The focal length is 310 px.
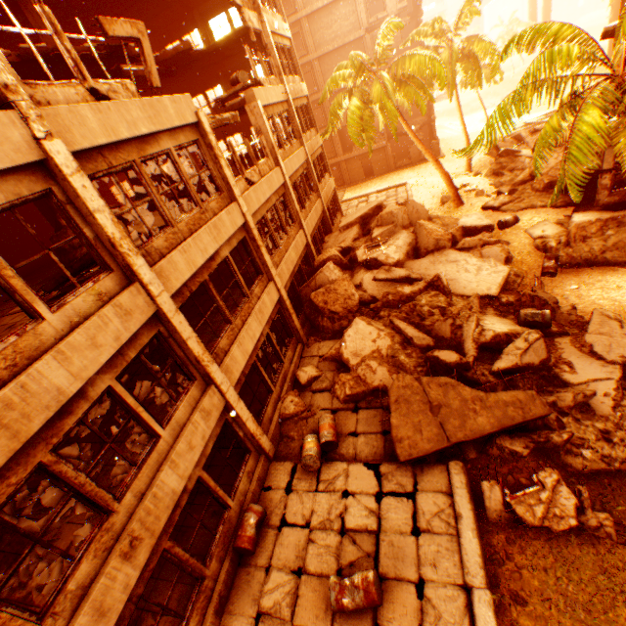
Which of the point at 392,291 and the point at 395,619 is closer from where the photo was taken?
the point at 395,619

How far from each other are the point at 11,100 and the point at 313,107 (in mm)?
33449

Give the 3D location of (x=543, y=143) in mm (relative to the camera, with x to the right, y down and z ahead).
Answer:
(6560, -4833, 8914)

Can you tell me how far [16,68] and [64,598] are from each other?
14.1 metres

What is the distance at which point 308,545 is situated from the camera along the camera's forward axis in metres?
7.19

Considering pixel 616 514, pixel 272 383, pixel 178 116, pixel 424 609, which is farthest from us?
pixel 272 383

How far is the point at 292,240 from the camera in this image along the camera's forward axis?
47.4 feet

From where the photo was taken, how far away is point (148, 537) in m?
5.52

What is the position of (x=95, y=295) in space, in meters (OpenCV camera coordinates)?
(-3.79, -0.30, 5.45)

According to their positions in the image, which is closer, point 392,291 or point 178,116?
point 178,116

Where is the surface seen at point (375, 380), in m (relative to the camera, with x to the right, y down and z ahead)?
(2.02, 2.21, 10.19)

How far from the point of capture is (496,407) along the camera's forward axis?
7773 mm

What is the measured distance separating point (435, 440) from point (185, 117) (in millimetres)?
10551

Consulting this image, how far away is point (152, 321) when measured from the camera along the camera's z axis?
6469 mm

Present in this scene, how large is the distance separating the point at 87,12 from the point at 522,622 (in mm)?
25946

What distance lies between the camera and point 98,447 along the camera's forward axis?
290 inches

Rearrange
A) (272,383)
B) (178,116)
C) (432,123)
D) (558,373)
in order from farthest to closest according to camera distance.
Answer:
(432,123), (272,383), (558,373), (178,116)

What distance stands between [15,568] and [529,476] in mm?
9294

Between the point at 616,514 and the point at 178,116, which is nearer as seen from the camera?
the point at 616,514

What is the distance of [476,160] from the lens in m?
26.7

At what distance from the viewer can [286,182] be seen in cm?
1434

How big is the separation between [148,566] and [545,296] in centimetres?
1414

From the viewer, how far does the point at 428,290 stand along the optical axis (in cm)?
1273
